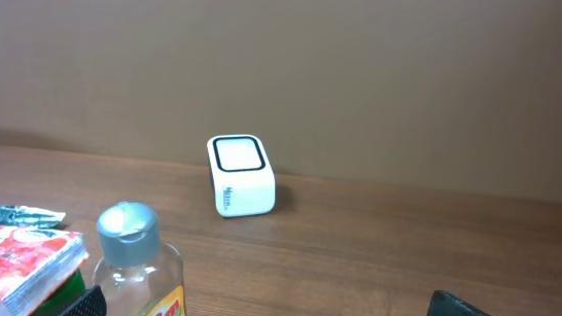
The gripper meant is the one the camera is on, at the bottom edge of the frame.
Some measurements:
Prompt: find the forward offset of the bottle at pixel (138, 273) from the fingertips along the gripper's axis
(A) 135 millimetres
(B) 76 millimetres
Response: (B) 76 millimetres

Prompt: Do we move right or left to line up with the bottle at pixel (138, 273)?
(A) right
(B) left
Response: (B) left

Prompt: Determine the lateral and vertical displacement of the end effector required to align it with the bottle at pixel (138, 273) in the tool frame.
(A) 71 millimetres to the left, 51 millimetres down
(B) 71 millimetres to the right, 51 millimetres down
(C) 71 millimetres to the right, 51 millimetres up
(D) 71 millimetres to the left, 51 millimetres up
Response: (A) 71 millimetres to the left, 51 millimetres down

